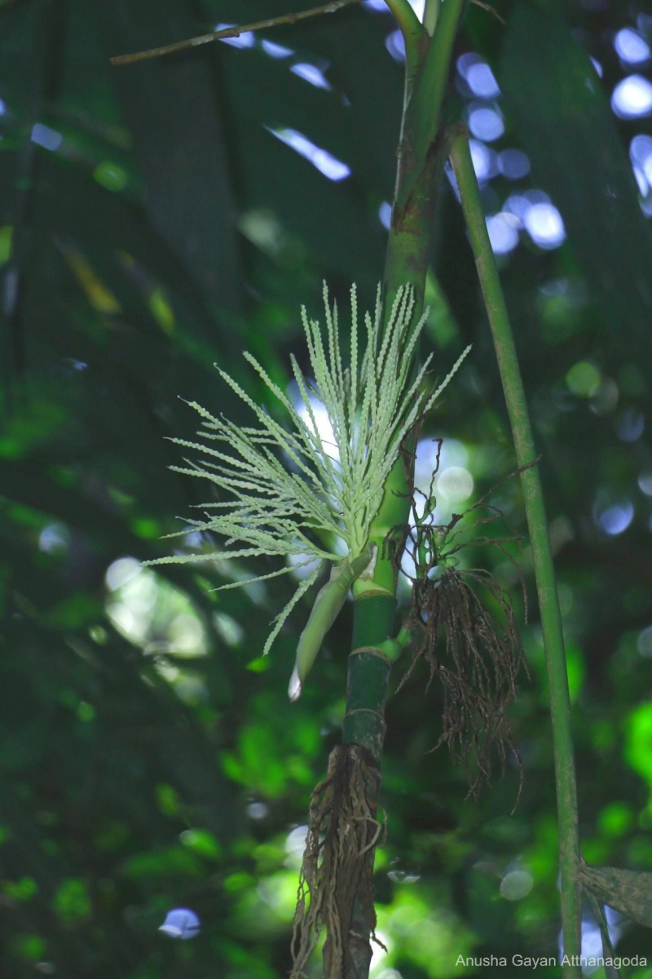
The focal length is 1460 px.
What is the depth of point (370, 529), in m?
0.961
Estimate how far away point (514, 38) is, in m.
1.290
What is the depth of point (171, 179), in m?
1.280
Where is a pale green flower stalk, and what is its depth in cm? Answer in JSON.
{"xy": [314, 463], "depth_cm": 103.1}
